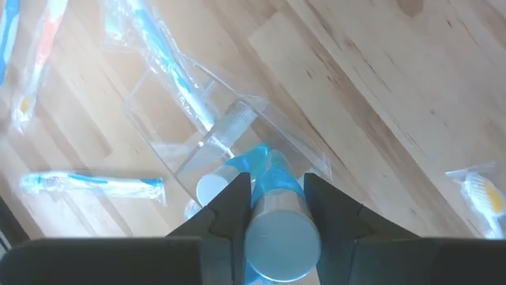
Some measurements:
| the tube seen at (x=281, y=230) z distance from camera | 7 centimeters |
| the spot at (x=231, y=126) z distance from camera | 23 centimeters |
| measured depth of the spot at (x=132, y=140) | 26 centimeters |
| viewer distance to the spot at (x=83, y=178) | 28 centimeters |
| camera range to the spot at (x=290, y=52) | 21 centimeters |
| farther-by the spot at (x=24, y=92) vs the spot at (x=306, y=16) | 9 centimeters |
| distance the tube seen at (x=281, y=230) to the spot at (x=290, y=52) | 17 centimeters |
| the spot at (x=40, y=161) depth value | 30 centimeters |
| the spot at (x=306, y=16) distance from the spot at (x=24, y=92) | 32 centimeters |
